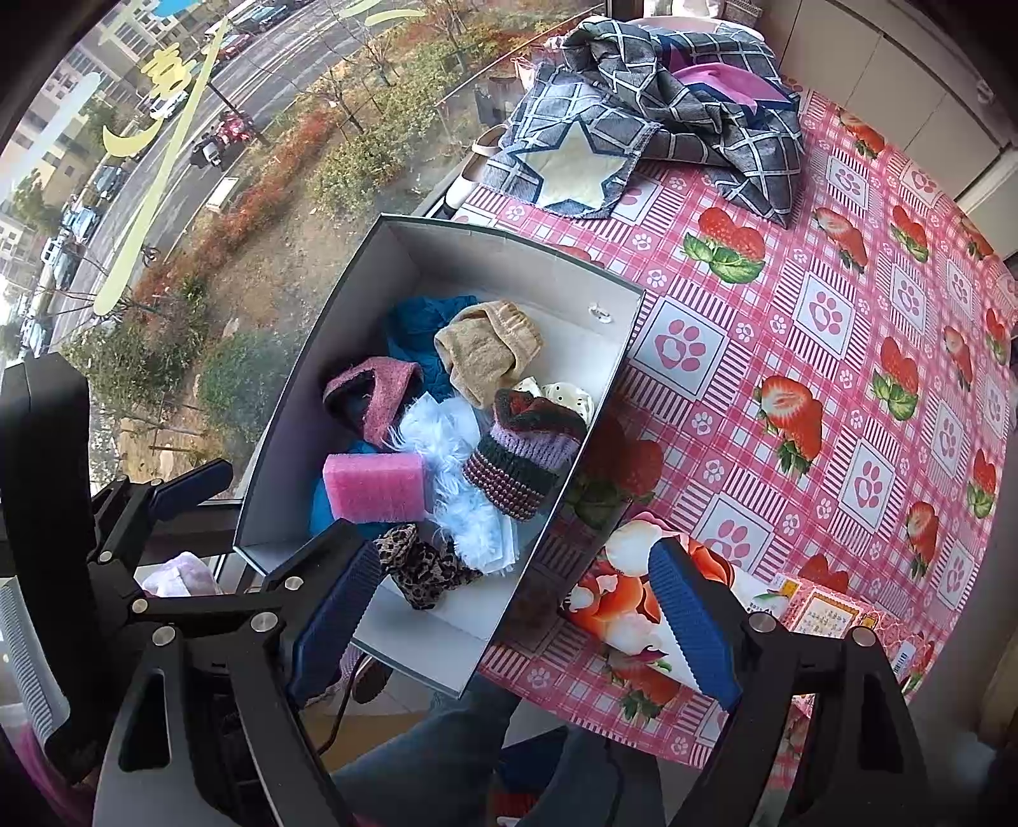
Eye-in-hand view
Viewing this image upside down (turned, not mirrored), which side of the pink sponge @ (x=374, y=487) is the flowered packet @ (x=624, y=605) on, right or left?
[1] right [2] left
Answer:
[2]
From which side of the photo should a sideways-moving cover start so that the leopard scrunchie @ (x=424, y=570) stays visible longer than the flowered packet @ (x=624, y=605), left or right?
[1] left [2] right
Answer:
[2]
